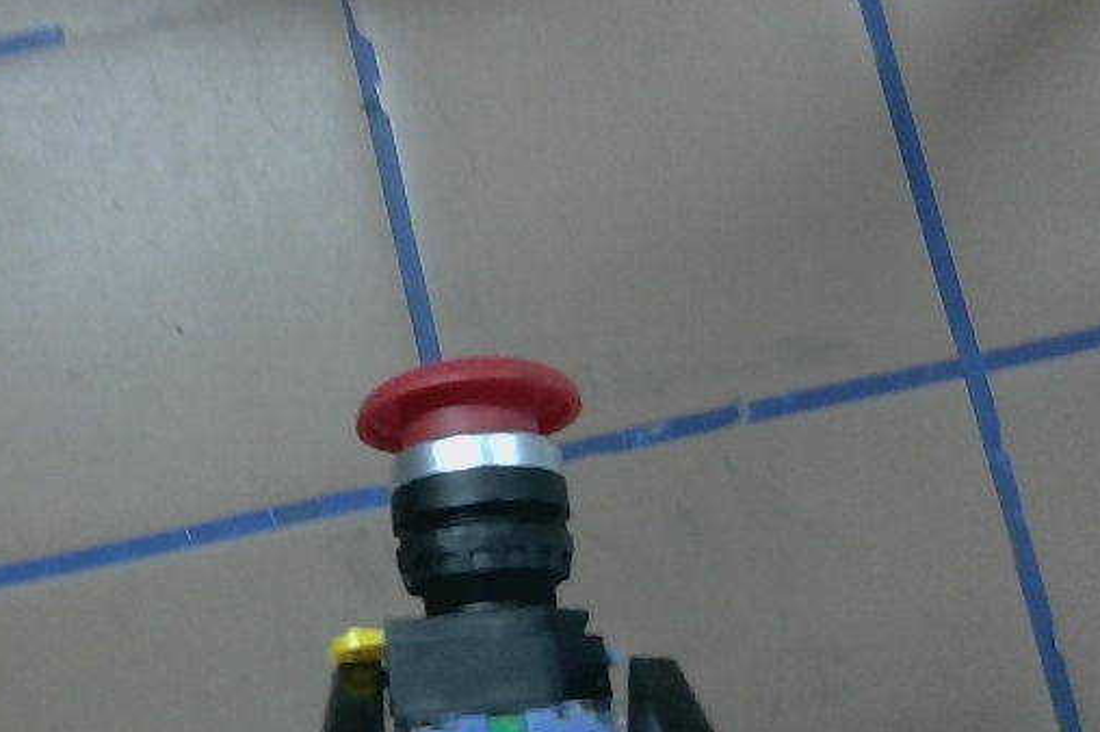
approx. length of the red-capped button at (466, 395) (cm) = 4
